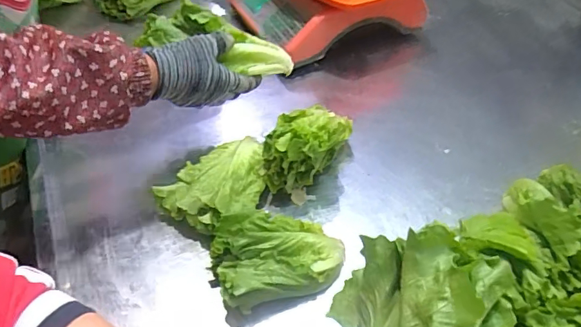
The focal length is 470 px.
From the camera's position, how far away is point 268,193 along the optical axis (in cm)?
60.3

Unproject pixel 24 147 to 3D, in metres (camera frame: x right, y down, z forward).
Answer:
(-0.344, -0.021, 0.617)

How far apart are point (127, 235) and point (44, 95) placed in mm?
195

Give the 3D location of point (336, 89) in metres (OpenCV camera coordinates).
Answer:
(0.075, -0.120, 0.762)

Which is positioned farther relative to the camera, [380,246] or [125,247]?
[125,247]

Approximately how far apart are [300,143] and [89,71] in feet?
0.764

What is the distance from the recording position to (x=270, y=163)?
1.928ft

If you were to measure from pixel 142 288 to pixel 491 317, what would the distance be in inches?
14.23

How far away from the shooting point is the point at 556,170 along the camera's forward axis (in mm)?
564

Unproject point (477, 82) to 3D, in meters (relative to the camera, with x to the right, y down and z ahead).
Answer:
(0.326, -0.141, 0.812)

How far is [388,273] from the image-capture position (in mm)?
304

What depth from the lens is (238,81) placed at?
58.5cm

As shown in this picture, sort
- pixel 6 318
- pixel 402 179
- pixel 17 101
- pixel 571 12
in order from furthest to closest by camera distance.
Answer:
pixel 571 12 → pixel 402 179 → pixel 17 101 → pixel 6 318

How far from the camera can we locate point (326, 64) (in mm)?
813

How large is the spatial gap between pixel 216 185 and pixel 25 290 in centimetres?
25.4

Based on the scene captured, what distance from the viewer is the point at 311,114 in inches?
25.12

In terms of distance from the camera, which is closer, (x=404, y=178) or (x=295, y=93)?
(x=404, y=178)

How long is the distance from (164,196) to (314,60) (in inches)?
14.44

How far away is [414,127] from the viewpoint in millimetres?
734

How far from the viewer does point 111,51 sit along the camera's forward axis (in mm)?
471

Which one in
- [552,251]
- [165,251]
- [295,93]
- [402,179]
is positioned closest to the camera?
[552,251]

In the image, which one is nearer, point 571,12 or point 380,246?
point 380,246

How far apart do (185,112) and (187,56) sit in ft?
0.597
